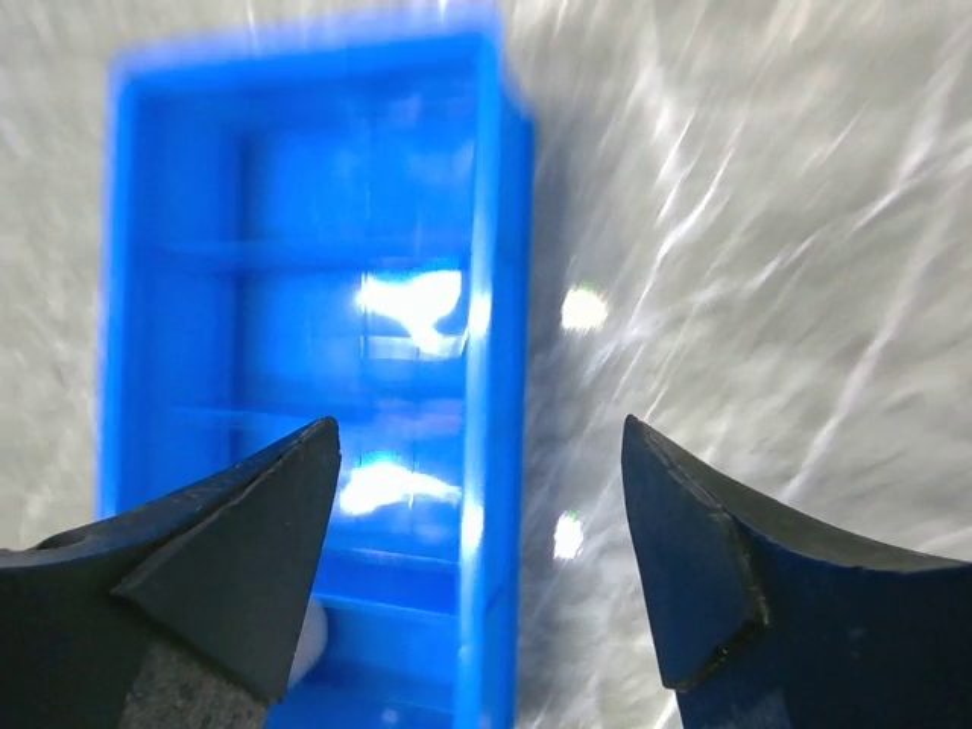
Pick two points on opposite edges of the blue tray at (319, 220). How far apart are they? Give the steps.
Actual size ≈ 20.5 cm
Opposite edges: (105, 362), (523, 375)
Apparent size = √((523 − 105)² + (375 − 362)²) = 418 px
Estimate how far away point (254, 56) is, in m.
0.267
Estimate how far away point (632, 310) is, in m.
0.305
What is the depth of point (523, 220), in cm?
30.0
